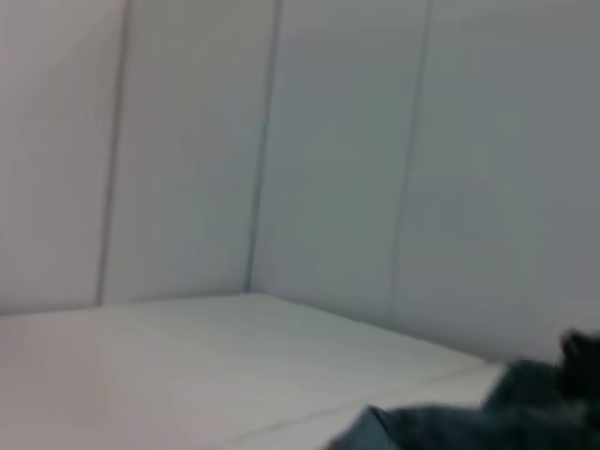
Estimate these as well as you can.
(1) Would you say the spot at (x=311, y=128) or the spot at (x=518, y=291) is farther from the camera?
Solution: The spot at (x=311, y=128)
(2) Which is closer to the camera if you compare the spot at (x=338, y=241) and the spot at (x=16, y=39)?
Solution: The spot at (x=16, y=39)
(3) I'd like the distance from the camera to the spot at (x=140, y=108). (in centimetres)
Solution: Roughly 108.3 centimetres
